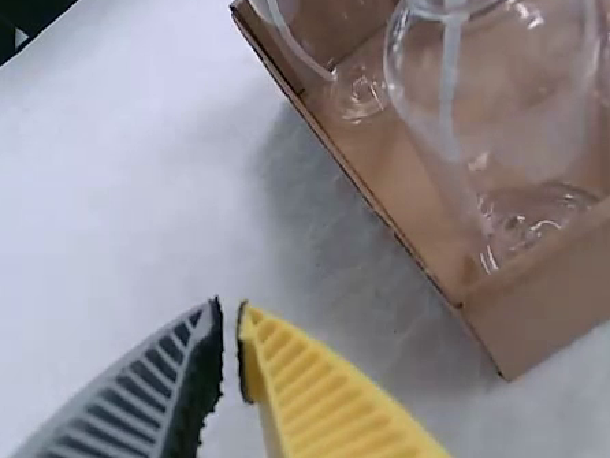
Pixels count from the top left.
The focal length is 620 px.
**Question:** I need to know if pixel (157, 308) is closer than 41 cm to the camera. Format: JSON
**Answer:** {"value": true}

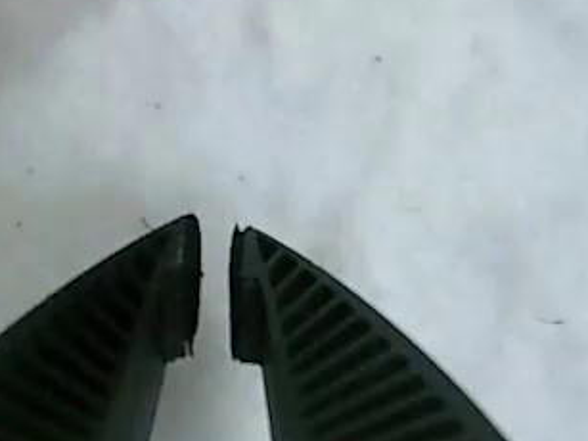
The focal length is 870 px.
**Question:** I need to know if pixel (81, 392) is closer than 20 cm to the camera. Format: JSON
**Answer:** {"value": true}

